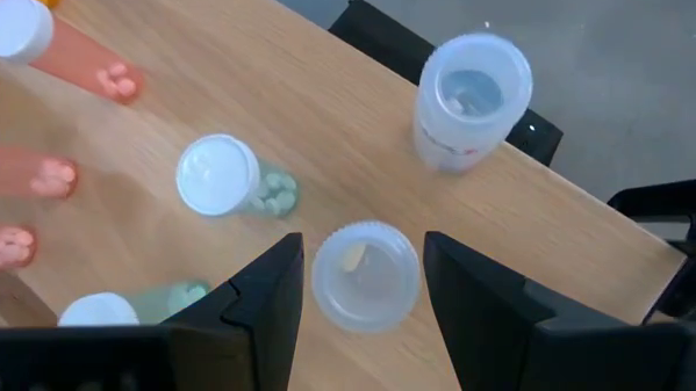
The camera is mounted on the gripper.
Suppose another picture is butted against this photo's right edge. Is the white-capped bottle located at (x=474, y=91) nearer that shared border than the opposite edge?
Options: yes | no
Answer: yes
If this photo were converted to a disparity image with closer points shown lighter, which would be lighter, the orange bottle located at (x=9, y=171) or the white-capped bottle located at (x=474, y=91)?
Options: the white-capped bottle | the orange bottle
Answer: the white-capped bottle
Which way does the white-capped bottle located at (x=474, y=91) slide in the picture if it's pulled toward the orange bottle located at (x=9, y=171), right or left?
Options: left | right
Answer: left
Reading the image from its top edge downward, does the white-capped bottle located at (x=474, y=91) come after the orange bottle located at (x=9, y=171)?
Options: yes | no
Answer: no
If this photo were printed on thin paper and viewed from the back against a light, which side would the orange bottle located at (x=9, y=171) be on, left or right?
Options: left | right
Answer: right
